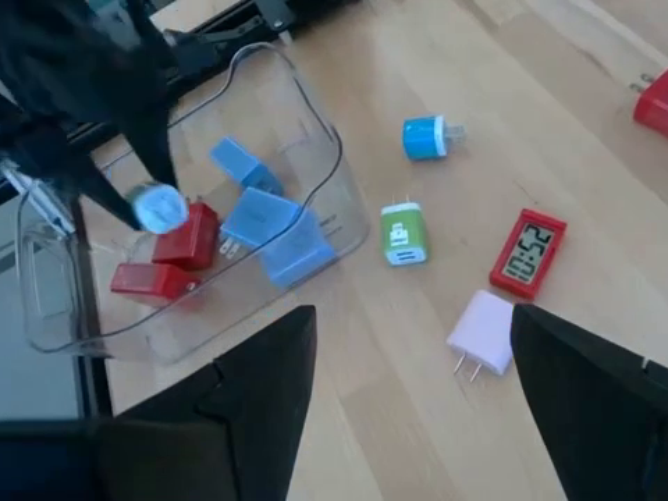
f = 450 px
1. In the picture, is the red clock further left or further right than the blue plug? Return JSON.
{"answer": "right"}
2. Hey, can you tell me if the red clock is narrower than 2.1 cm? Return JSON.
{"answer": false}
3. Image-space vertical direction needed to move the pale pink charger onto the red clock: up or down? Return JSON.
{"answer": "up"}
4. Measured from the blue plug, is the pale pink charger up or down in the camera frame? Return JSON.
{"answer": "down"}
